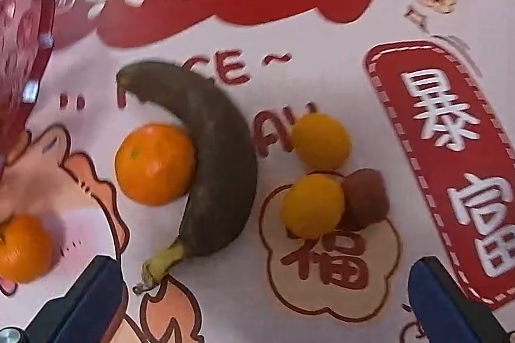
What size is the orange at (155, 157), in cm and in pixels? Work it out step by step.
Physical size ≈ 4.3 cm
Edges: (155, 123), (155, 205)
Apparent size = 205 − 123 = 82 px
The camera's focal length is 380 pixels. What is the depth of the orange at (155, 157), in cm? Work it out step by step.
Depth = focal length × physical size / apparent size = 380 × 4.3 / 82 = 19.9 cm
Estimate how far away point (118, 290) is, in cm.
10.7
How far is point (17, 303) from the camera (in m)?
0.179
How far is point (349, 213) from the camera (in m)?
0.196
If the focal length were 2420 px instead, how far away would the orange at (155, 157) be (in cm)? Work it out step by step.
Depth = focal length × physical size / apparent size = 2420 × 4.3 / 82 = 126.9 cm
